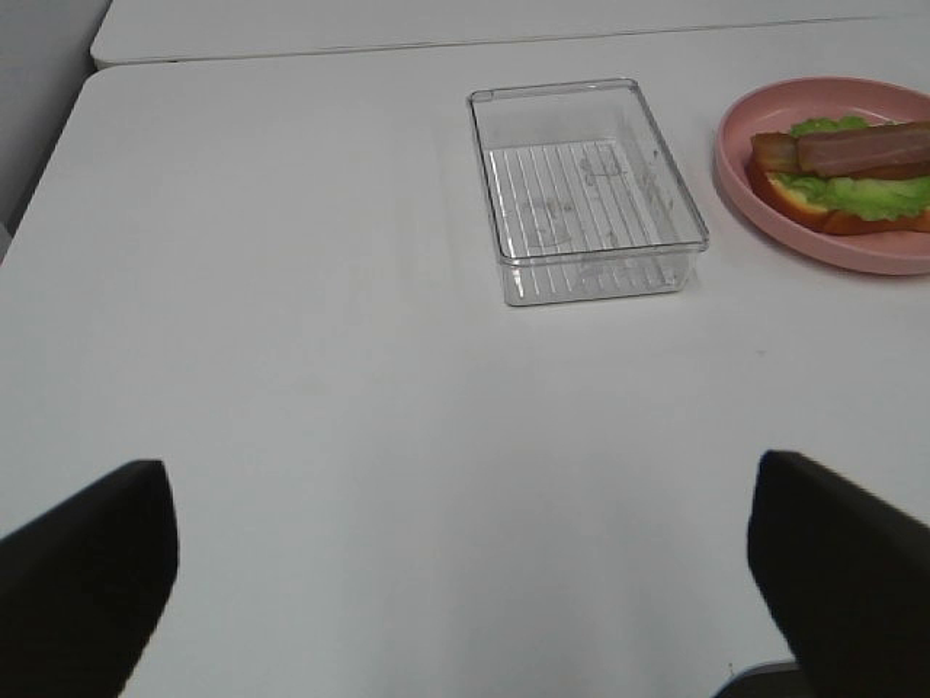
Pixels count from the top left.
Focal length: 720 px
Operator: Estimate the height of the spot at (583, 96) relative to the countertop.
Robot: 3.9 cm
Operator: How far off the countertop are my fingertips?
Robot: 24.5 cm
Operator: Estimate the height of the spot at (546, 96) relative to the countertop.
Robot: 4.0 cm
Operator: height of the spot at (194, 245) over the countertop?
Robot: 0.0 cm
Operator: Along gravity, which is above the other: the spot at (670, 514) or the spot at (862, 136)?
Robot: the spot at (862, 136)
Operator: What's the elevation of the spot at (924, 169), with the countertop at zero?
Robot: 3.8 cm
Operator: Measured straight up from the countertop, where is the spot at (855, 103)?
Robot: 1.9 cm
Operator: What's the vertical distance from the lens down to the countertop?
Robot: 35.8 cm
